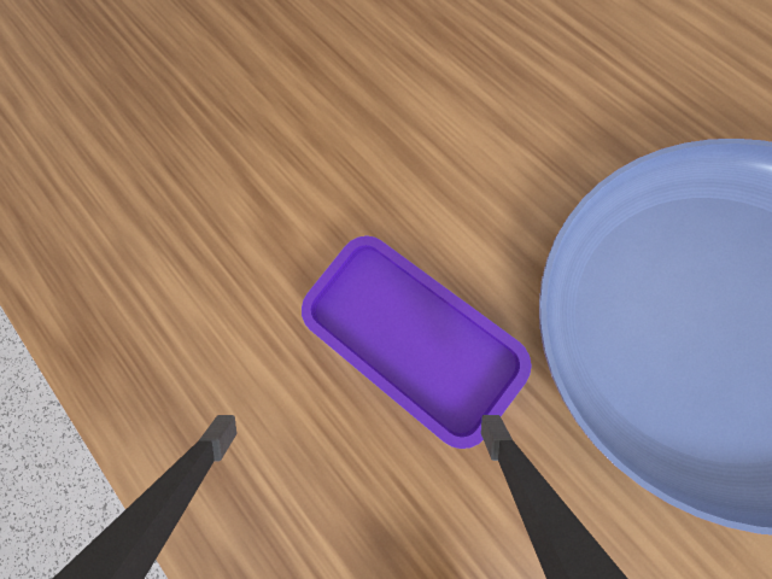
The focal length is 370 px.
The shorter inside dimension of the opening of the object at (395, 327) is 5 cm.
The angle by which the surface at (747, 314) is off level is 0 deg.
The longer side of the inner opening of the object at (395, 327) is 10 cm.
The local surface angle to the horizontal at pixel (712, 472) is 22 deg.
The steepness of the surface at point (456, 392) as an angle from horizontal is 0 deg.
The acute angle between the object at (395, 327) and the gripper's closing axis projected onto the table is 38 deg.
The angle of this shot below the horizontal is 78 deg.
